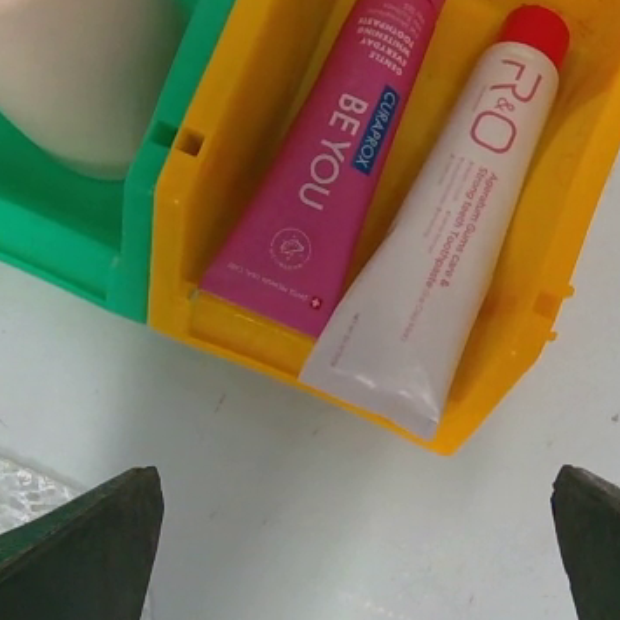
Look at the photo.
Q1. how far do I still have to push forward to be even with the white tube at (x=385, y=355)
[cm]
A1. 7.2 centimetres

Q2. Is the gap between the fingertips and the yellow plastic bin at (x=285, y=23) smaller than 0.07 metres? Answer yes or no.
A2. no

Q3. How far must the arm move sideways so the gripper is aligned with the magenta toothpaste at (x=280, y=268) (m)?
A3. 0.025 metres to the left

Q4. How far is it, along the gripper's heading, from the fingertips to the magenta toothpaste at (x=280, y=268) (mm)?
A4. 97 millimetres

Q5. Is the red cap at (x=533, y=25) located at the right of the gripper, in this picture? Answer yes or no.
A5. yes

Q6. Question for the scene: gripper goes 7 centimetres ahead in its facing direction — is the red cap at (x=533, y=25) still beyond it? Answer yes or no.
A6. yes

